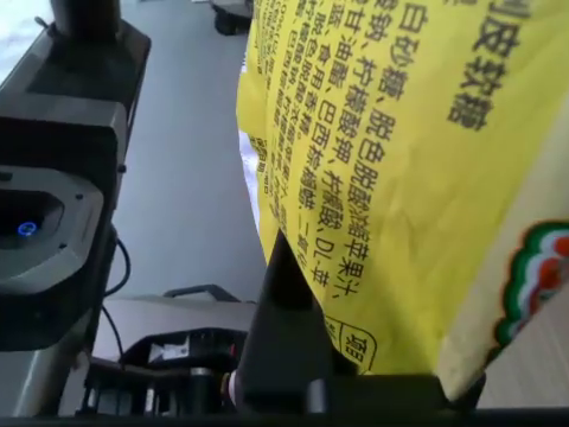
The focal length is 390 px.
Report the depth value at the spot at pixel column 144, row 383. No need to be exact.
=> 0.81 metres
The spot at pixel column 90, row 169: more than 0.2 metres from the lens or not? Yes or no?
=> yes
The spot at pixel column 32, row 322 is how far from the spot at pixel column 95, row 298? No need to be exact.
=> 0.06 metres
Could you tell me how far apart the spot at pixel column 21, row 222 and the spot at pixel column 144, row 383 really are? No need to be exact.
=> 0.56 metres
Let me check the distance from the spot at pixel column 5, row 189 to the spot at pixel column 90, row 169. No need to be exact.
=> 0.08 metres
